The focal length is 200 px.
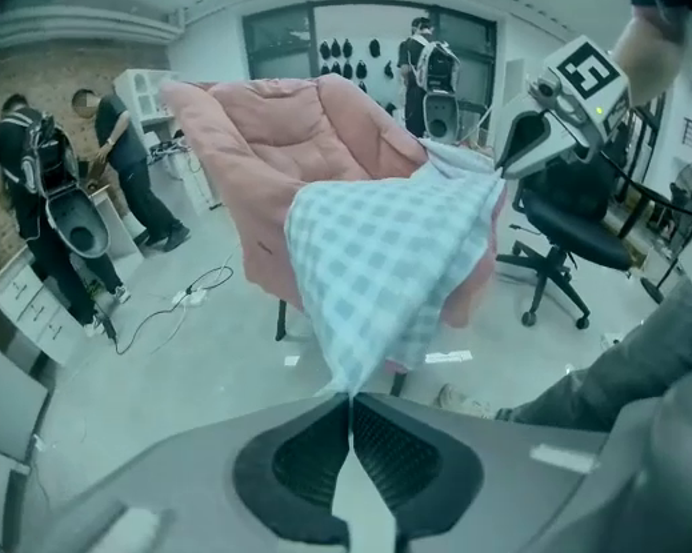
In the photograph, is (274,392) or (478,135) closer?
(274,392)

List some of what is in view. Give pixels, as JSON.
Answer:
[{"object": "checked garment", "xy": [383, 260]}]

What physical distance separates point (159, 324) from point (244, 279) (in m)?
0.539

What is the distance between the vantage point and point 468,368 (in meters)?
0.615

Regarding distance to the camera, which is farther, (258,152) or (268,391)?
(268,391)

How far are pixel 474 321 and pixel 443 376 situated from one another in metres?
0.310

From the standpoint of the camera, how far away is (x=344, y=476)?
40.4 centimetres

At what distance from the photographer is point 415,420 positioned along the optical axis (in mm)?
66

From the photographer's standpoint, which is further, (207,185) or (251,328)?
(207,185)

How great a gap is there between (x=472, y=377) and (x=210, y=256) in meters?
1.656

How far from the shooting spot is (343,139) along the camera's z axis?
24.20 inches

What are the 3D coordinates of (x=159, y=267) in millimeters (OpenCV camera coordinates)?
(-1464, -102, 1254)

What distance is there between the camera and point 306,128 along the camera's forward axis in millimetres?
538

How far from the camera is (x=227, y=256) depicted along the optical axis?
1.261 m

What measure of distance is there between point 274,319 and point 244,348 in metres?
0.176

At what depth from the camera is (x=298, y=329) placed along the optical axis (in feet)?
2.583

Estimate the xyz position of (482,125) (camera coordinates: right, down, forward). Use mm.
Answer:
(2003, -2294, 2306)

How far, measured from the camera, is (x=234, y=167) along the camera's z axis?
24.3 cm
